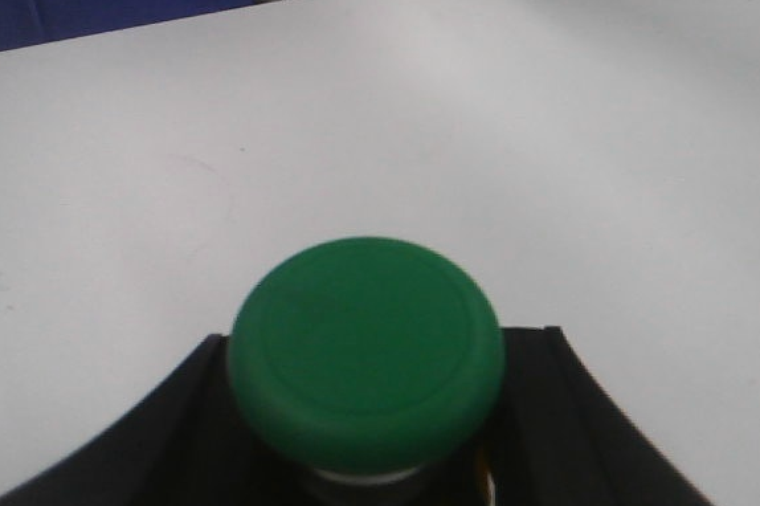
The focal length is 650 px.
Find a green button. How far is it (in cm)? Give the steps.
Location: (368, 350)
Endpoints: (275, 452), (460, 268)
Size in pixels = √((460 − 275)² + (452 − 268)²) = 261 px
Physical size ≈ 3.5 cm
Distance from the camera = focal length × physical size / size in pixels = 650 × 3.5 / 261 = 8.7 cm
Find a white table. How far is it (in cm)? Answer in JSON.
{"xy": [412, 119], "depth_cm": 25.8}
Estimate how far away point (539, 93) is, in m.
0.278
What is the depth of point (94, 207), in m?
0.209
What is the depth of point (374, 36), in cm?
31.2
